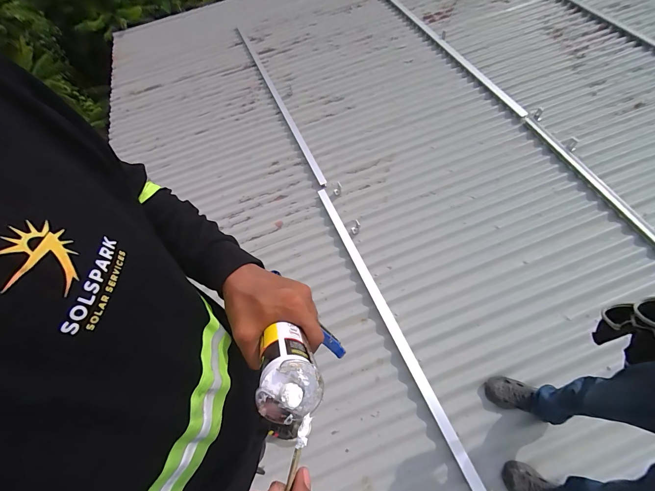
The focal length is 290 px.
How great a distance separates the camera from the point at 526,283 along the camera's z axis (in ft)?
4.43

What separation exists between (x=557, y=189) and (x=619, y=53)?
119.9 centimetres

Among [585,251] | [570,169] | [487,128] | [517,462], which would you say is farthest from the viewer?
[487,128]

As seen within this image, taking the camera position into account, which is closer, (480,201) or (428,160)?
(480,201)

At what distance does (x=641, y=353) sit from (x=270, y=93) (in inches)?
106.46

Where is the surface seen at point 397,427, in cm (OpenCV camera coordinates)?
(28.2, 73.6, 117.4)

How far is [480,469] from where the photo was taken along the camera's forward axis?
3.572 feet

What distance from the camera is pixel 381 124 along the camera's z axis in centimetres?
210.2

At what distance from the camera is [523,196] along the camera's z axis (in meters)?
1.55

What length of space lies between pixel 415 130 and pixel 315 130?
2.401 feet

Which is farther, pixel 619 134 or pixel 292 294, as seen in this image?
pixel 619 134

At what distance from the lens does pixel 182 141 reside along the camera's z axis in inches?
98.03

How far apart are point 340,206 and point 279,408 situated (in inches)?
61.60

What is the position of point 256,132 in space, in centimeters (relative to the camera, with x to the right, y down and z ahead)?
(-55.7, -89.3, 228.6)

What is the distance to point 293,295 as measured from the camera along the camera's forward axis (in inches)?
12.34

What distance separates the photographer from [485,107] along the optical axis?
192.0 cm

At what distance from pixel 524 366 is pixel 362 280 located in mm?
761

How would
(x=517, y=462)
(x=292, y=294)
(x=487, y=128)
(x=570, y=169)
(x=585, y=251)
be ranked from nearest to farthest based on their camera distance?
(x=292, y=294) < (x=517, y=462) < (x=585, y=251) < (x=570, y=169) < (x=487, y=128)

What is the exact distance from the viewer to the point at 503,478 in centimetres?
102.6

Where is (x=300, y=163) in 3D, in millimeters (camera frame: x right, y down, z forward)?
(-181, -554, 1972)

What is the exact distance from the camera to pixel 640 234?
1.37 metres

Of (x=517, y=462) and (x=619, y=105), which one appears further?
(x=619, y=105)

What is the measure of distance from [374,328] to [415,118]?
1493 millimetres
